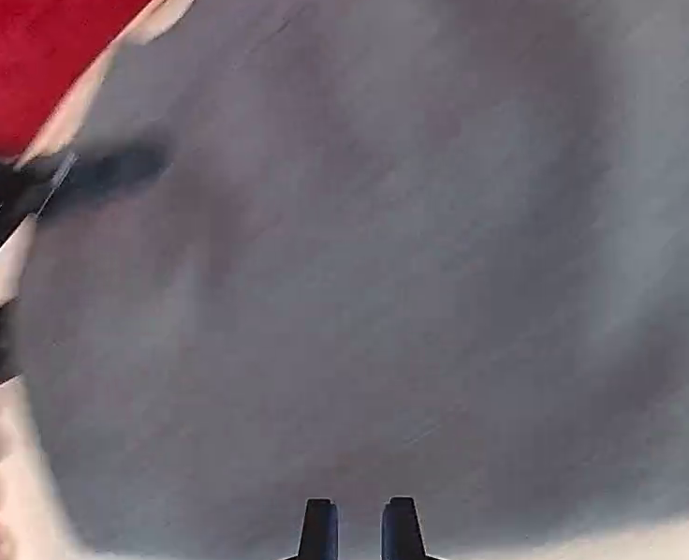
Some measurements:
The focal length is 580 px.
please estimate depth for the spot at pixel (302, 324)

Approximately 21.4cm.

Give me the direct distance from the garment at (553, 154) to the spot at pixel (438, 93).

Approximately 5.1cm.

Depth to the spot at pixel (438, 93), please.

Approximately 20.1cm.

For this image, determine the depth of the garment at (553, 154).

Approximately 17.2cm.

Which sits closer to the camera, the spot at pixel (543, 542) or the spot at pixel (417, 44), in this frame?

The spot at pixel (543, 542).

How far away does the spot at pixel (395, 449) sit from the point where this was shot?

Approximately 18.3cm.

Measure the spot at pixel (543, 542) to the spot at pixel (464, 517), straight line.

Approximately 2.6cm.

